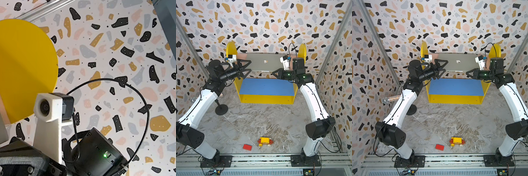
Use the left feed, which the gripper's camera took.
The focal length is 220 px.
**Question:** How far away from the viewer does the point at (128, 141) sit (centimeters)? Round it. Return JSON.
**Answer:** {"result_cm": 81}

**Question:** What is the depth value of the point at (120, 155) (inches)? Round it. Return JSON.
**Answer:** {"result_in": 13}

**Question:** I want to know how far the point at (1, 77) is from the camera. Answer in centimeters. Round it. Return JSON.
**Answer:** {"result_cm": 40}

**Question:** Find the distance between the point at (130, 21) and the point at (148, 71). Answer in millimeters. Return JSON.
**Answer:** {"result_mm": 171}

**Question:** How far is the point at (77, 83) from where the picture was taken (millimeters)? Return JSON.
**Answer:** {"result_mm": 785}

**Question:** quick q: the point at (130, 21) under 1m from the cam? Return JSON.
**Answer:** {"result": true}

